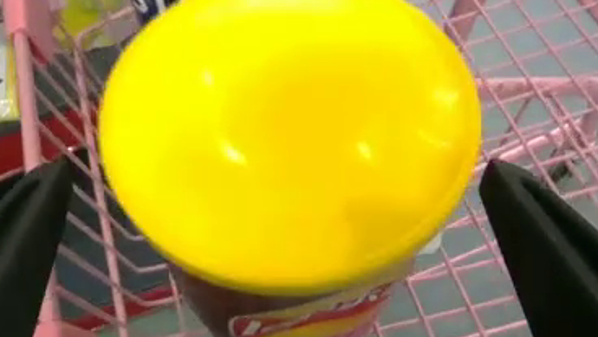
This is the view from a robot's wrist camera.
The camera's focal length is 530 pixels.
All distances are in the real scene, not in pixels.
Prompt: Could you work out the distance between the point at (384,201) and the point at (296,184)?
Response: 1.4 centimetres

Prompt: Is the point at (384,201) less than 5.1 centimetres away from where the picture was taken?
A: Yes
B: No
Response: B

Prompt: Pick the farther one: the point at (392,152) or the point at (241,332).
A: the point at (241,332)
B: the point at (392,152)
Response: A

Prompt: What is the depth value of the point at (429,127)?
A: 18.0 centimetres
B: 9.2 centimetres
Response: B

Prompt: From this vantage point, how far off is the point at (220,39)?
A: 5.8 centimetres
B: 9.9 centimetres
Response: B

Prompt: depth of the point at (382,61)
A: 9.7 centimetres
B: 17.2 centimetres
C: 5.4 centimetres
Response: A

Prompt: What depth does the camera see the point at (296,184) at?
A: 4.7 centimetres
B: 8.6 centimetres
Response: B

Prompt: I'm wondering how far the point at (241,332) is from the point at (382,61).
A: 7.4 centimetres
B: 13.9 centimetres
Response: A

